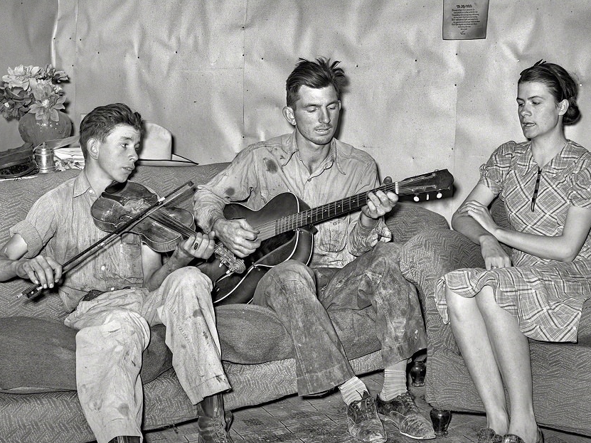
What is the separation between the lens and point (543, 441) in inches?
101

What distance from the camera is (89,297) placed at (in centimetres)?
257

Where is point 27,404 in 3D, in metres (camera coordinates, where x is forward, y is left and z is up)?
(2.22, 0.78, -0.54)

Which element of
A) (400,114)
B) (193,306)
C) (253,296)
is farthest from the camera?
(400,114)

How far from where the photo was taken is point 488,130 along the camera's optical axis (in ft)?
11.7

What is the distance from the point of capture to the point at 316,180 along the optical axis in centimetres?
300

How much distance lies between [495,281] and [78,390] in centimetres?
132

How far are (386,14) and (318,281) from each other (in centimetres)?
143

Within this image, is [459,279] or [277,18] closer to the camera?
[459,279]

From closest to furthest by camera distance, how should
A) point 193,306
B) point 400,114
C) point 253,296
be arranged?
point 193,306 < point 253,296 < point 400,114

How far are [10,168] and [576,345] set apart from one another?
236cm

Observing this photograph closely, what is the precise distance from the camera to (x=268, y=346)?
2.57 meters

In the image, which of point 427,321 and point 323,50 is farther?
point 323,50

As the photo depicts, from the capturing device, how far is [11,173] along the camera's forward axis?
3.29m

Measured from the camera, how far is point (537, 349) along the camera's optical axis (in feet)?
8.25

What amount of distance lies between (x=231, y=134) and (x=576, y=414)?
7.33 ft

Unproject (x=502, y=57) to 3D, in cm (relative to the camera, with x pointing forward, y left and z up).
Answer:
(347, -92, 73)

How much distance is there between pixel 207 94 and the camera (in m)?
4.00

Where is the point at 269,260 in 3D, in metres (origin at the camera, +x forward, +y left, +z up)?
(2.81, 0.10, -0.14)

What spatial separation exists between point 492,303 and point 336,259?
0.71 m

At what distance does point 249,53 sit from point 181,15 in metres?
0.43

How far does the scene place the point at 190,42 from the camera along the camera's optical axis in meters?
3.99

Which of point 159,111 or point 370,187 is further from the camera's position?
point 159,111
